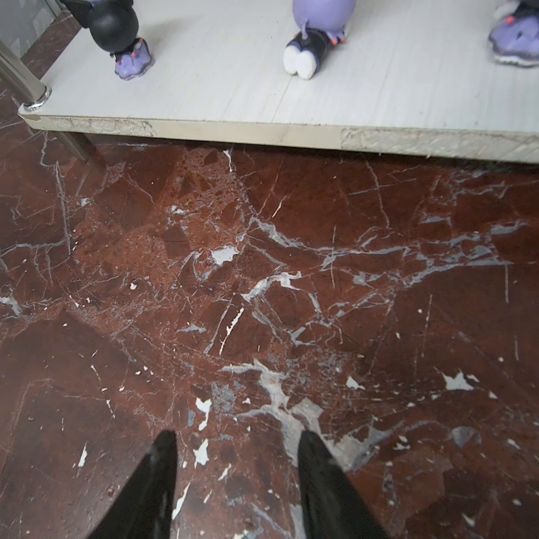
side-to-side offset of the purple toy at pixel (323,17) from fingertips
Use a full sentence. The sideways correction needed to align the end effector with the purple toy at pixel (323,17) is 48 millimetres to the right.
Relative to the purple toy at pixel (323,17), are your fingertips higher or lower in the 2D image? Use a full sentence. The fingertips are lower in the 2D image.
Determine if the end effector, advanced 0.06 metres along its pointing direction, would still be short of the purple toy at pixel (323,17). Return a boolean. true
